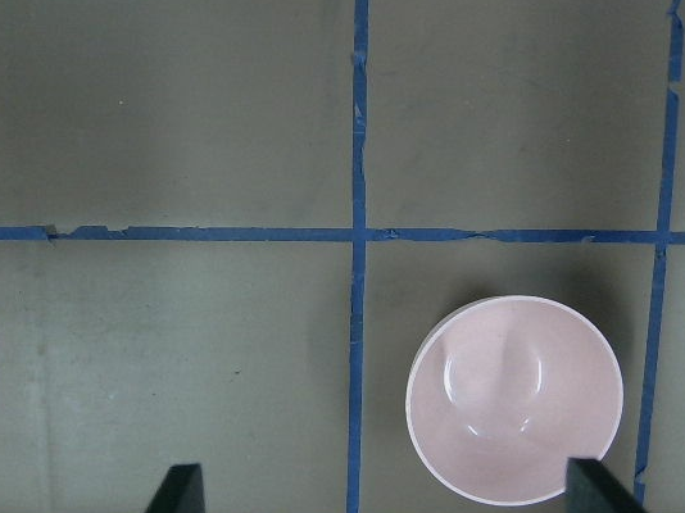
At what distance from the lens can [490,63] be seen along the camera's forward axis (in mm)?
437

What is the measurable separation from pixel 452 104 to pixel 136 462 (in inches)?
14.58

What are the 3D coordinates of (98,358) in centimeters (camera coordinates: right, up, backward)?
(-18.9, -7.9, -45.7)

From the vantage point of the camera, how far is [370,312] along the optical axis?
461 mm

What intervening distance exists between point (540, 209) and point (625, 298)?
0.099 metres

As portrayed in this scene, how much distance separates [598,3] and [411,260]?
0.233 m

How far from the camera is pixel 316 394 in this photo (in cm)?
46.8

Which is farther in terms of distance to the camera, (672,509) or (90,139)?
(672,509)

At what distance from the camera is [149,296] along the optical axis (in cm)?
45.2

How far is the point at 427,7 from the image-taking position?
0.429m

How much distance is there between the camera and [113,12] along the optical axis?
1.387 feet

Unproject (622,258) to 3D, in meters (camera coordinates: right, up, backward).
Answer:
(0.218, -0.001, -0.461)

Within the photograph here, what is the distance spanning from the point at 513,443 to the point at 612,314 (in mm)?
128

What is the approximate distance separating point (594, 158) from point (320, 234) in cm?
21.6

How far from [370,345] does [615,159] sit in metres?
0.235

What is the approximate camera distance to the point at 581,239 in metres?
0.458

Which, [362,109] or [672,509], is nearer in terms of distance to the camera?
[362,109]

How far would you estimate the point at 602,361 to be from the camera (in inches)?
16.07

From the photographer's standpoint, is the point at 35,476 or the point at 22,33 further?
the point at 35,476

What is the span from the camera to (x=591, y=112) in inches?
17.48

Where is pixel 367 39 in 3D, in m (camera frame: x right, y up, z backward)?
(0.018, 0.158, -0.431)
